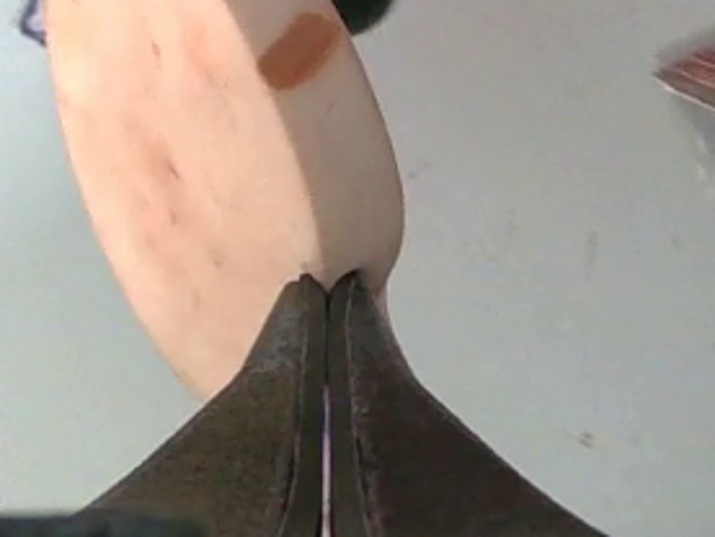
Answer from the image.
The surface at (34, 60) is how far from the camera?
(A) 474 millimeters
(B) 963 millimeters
(A) 474 millimeters
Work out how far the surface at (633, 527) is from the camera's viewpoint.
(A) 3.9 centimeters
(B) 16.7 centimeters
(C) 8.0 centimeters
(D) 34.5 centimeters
(D) 34.5 centimeters
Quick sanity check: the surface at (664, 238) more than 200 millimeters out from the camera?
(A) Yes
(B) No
(A) Yes
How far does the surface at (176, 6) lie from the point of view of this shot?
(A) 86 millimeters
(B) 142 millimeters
(B) 142 millimeters
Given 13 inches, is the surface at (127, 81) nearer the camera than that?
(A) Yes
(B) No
(A) Yes
